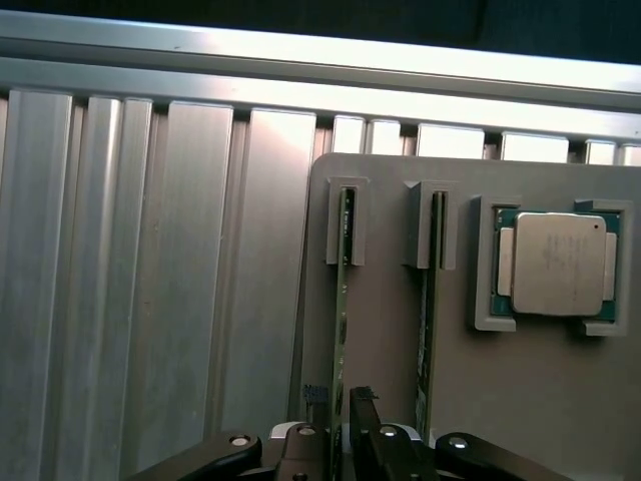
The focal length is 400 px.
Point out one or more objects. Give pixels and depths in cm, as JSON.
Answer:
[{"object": "bright round silver pivot screw", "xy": [238, 440], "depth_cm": 9.9}]

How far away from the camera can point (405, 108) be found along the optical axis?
0.612ft

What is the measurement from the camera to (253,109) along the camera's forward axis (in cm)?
18.8

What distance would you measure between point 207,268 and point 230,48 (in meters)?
0.11

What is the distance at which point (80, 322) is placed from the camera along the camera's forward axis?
0.19 m

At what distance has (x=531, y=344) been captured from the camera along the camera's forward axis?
177mm

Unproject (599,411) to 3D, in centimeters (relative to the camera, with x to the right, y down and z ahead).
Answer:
(12.7, 7.6, 17.8)

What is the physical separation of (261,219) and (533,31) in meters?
1.23

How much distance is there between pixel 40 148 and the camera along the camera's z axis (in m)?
0.19

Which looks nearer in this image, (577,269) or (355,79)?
(577,269)

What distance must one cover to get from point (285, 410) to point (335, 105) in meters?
0.15

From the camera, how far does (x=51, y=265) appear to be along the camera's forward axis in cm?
19.0

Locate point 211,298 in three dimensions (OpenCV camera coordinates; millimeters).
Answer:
(-52, 25, 189)

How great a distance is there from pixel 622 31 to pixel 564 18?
165 mm

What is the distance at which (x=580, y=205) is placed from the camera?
174mm

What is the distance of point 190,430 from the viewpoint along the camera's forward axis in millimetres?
188
